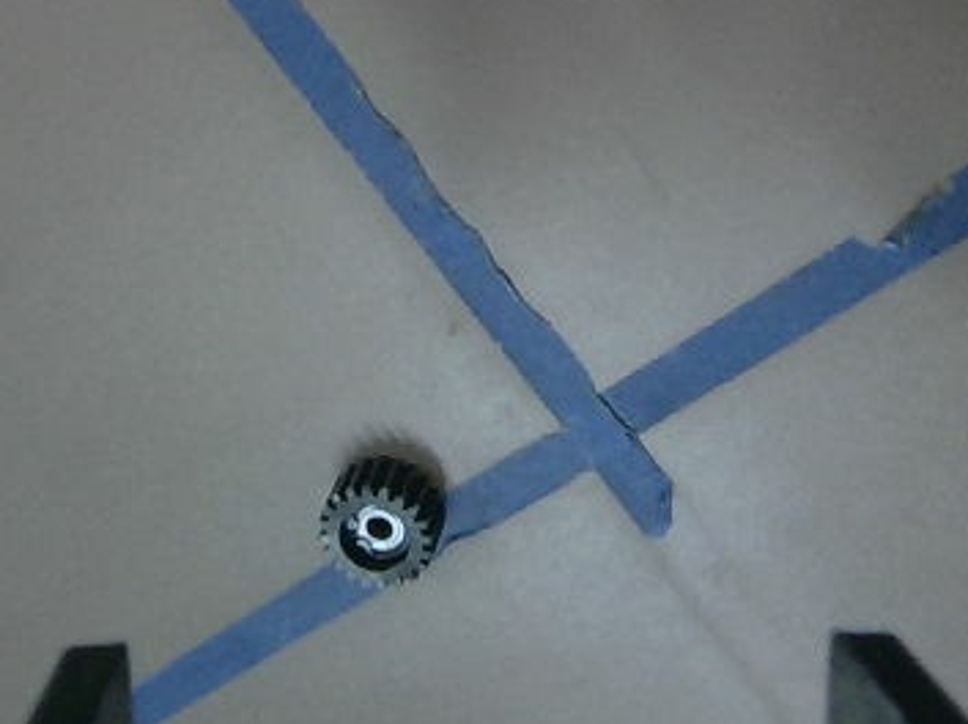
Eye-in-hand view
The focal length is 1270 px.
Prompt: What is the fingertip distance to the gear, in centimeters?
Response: 7.5

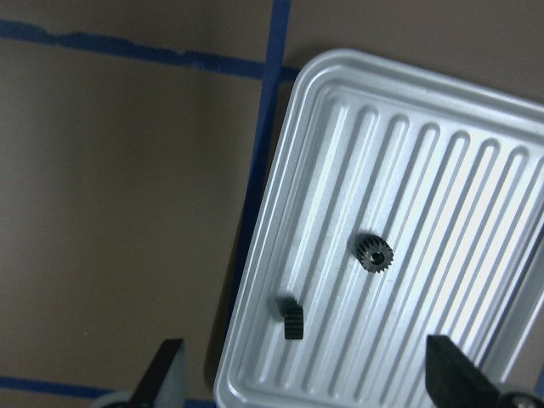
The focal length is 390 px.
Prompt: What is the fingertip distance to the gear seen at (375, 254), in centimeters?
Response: 10.9

